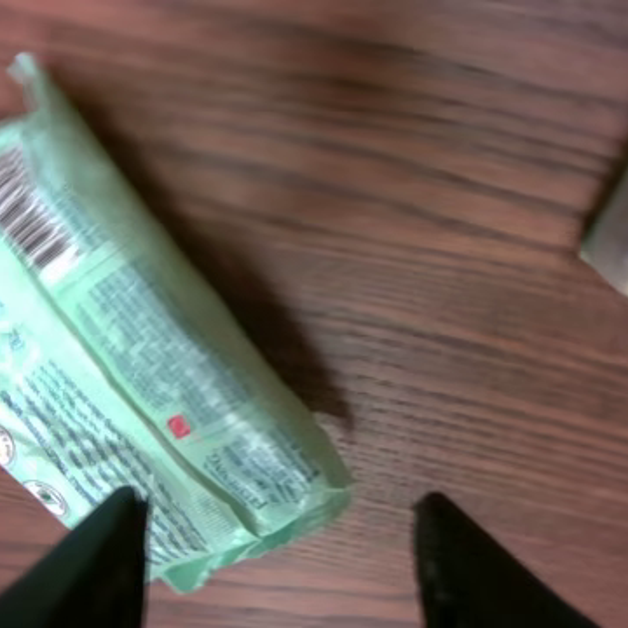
Q1. In a horizontally flipped, selfie-style version of this photo, is the barcode on the left or right?
A1. right

Q2. Does hugging the left side of the frame give more or less clearance from the green packet near (25, 286) than hugging the right side?
A2. less

Q3. Turn the image upside down: which of the barcode or the green packet near (25, 286) would now appear lower?
A3. the barcode

Q4. Which half of the photo could you skip when looking for the green packet near (25, 286), left or right?
A4. right

Q5. Moving sideways, through which edge could the barcode leave the frame after the shorter trip: right or left?
A5. left

